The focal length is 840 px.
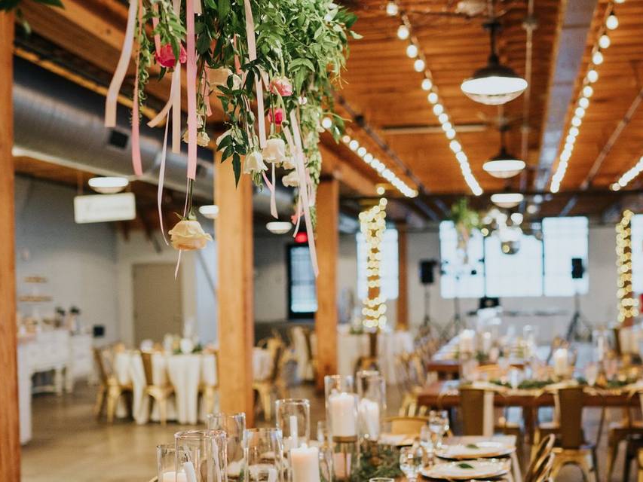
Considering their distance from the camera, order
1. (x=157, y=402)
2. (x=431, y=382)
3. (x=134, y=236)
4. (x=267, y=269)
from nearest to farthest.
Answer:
(x=431, y=382) → (x=157, y=402) → (x=134, y=236) → (x=267, y=269)

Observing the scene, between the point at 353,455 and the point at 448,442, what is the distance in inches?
48.0

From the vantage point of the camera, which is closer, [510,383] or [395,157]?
[510,383]

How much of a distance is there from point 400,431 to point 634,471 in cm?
305

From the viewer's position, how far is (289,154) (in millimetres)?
2564

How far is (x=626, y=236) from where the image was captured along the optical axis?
20.1m

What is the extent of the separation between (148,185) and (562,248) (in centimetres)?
1295

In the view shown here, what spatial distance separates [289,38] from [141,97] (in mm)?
620

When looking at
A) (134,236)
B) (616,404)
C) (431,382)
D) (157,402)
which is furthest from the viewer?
(134,236)

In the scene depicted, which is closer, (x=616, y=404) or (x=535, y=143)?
(x=616, y=404)

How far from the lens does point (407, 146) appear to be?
11.9 metres

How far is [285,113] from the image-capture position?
2.47 meters

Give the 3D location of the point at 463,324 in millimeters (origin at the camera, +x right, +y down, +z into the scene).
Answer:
(3730, 2193, 22172)

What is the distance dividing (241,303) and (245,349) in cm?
41

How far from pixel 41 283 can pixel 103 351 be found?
5.06 metres

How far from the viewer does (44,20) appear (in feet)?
15.8

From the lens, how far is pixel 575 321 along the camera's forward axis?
21339 millimetres

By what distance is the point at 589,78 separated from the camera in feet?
24.2

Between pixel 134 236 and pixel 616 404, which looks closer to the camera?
pixel 616 404

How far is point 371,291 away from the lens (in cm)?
1713

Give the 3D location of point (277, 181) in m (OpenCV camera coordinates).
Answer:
(-0.62, -0.82, 11.69)

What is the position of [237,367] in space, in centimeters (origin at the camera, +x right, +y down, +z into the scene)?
(-75, 113, 752)

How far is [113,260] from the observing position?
18.4 metres
